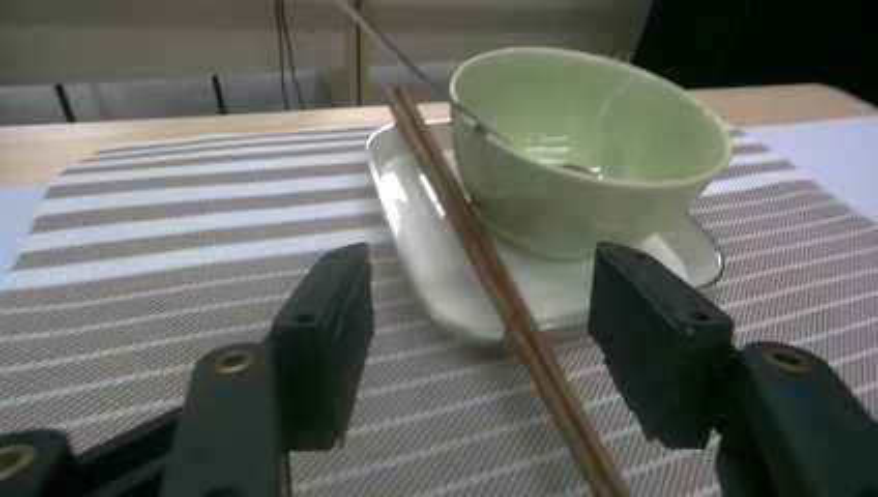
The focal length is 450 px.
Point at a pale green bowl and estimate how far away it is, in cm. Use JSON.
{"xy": [576, 108], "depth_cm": 24.3}
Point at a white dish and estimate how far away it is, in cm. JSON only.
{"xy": [553, 282], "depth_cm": 20.5}
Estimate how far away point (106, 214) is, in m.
0.211
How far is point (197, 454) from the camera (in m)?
0.053
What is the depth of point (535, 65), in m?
0.234
